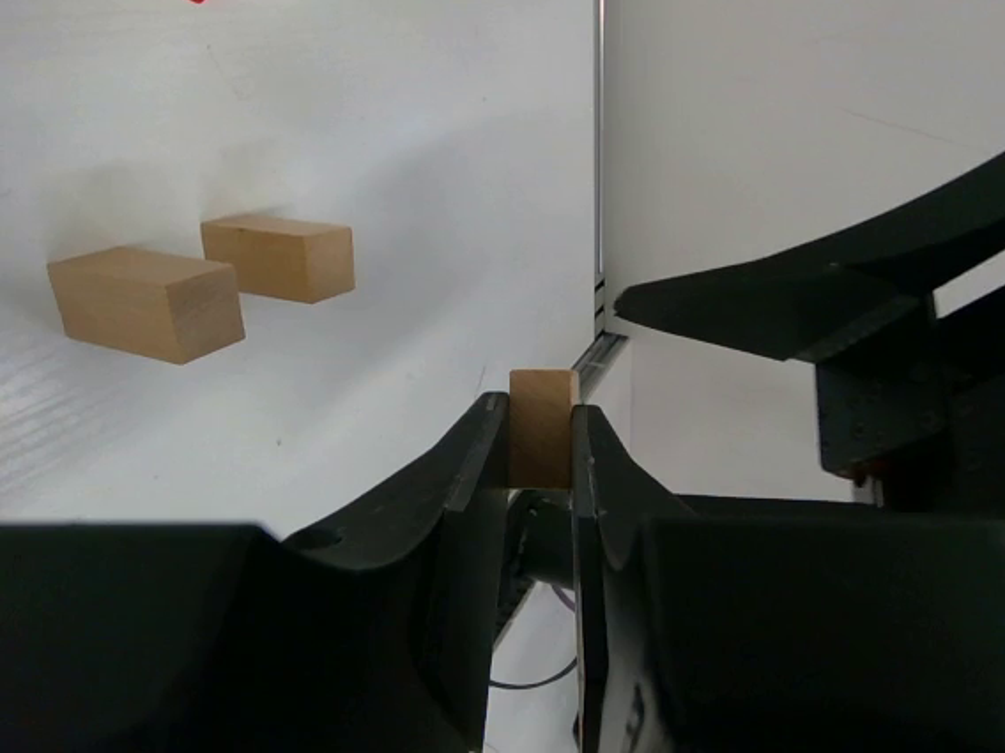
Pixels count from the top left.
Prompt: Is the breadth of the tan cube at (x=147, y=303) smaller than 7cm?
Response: Yes.

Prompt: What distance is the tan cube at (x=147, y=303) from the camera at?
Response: Roughly 19.2cm.

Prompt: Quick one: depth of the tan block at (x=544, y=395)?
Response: Roughly 14.2cm.

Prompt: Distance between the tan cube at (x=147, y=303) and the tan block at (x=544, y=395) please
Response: Roughly 12.5cm.

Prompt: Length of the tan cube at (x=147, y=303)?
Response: Roughly 5.5cm.

